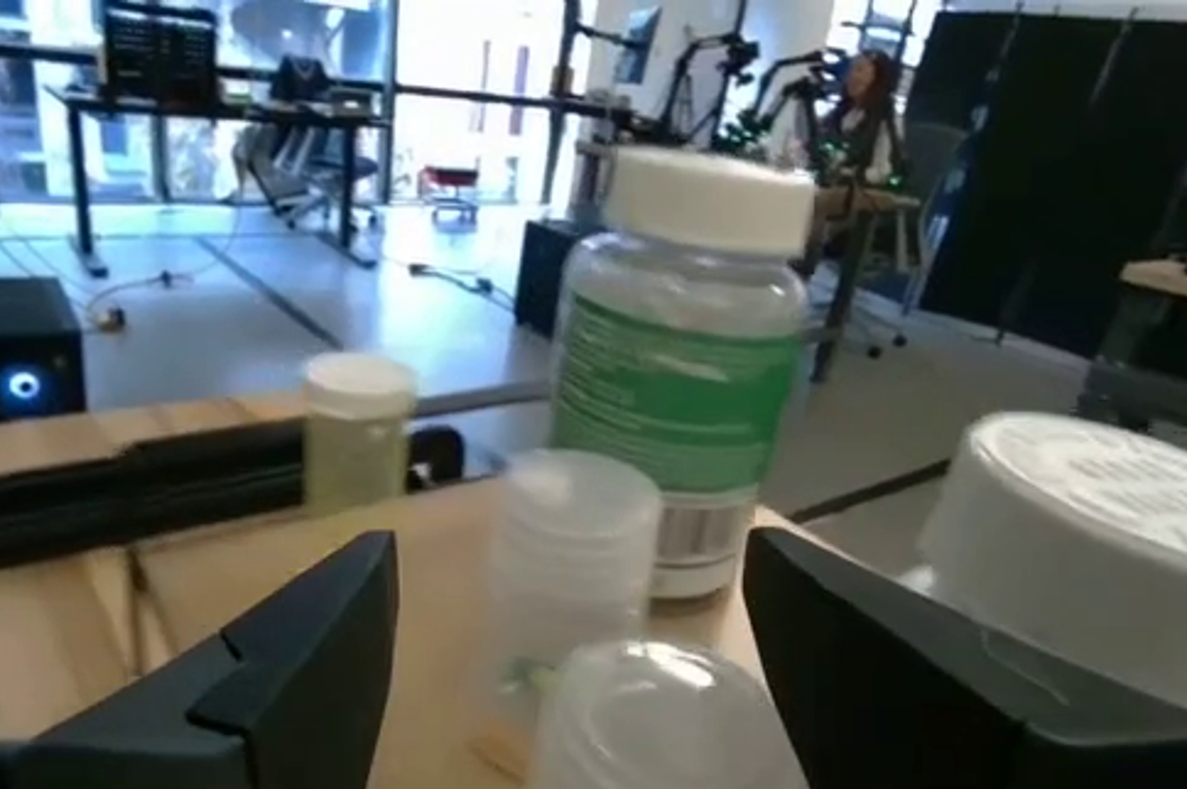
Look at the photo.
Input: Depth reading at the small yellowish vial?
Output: It's 180 mm away.
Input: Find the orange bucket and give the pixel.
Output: This image doesn't seem to have an orange bucket in it.
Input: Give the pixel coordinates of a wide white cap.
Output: column 1122, row 577
